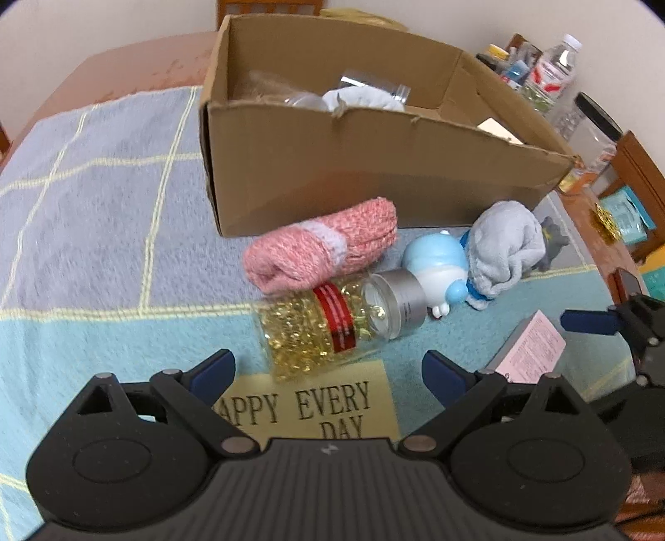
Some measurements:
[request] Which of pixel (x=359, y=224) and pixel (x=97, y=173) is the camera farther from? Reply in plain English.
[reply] The more distant is pixel (x=97, y=173).
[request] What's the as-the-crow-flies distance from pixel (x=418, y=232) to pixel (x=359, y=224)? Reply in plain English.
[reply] It comes to 0.102 m.
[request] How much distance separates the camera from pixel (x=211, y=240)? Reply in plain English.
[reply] Pixel (x=211, y=240) sits about 0.203 m away.
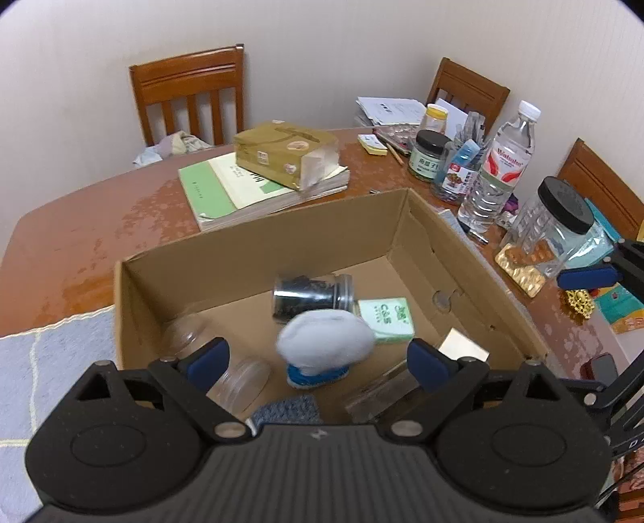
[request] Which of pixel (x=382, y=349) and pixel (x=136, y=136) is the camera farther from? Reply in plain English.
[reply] The more distant is pixel (x=136, y=136).
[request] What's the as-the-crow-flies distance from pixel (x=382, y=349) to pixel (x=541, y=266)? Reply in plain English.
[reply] It comes to 0.266 m.
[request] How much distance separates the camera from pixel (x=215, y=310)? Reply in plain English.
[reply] Pixel (x=215, y=310) sits about 0.301 m away.
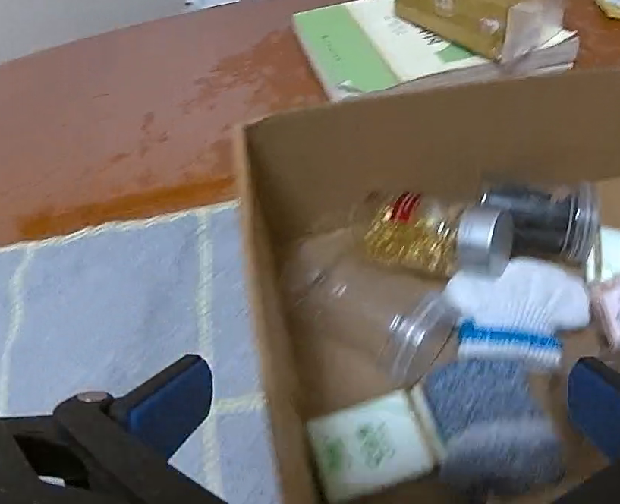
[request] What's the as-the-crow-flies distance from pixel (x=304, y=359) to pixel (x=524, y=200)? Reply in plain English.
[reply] It comes to 0.161 m.
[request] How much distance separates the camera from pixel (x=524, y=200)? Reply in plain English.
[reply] Pixel (x=524, y=200) sits about 0.322 m away.
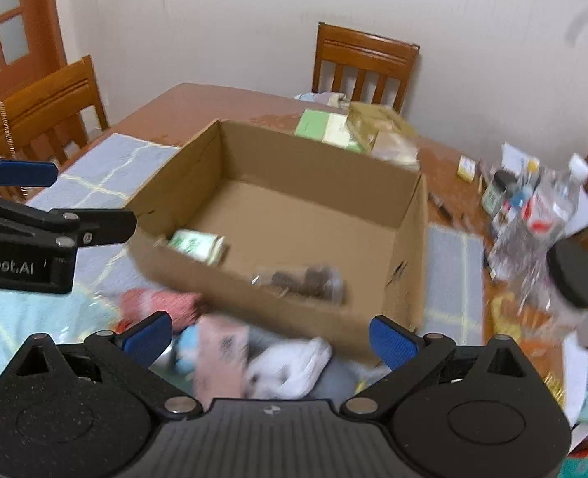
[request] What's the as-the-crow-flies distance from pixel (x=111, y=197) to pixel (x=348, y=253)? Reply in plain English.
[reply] It comes to 0.369 m.
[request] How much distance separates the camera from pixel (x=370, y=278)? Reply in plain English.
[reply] Pixel (x=370, y=278) sits about 0.373 m away.
